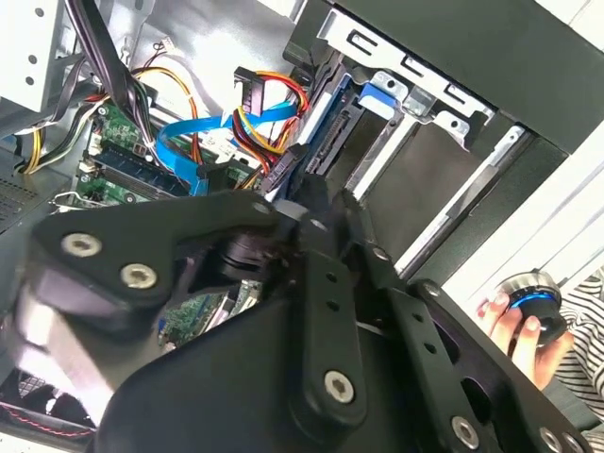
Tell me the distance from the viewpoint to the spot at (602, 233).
389 mm.
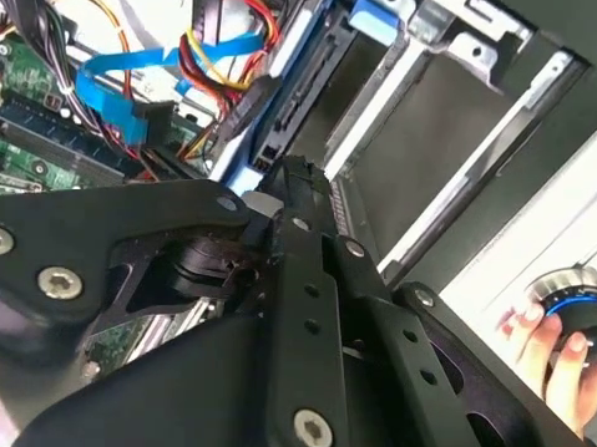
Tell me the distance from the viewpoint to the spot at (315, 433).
63 mm.
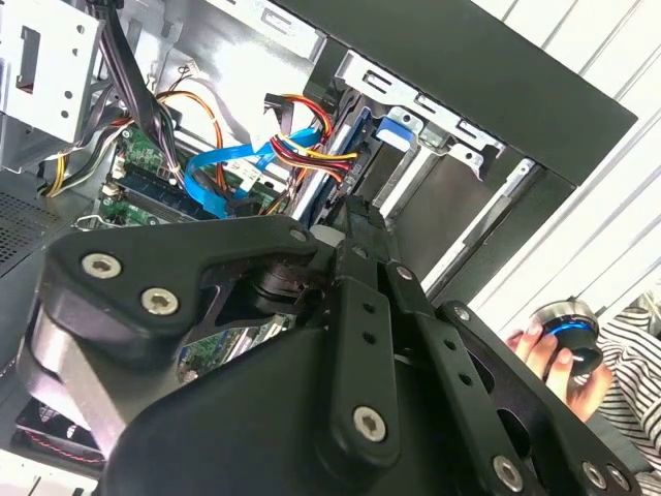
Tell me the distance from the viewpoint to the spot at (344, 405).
62 mm.
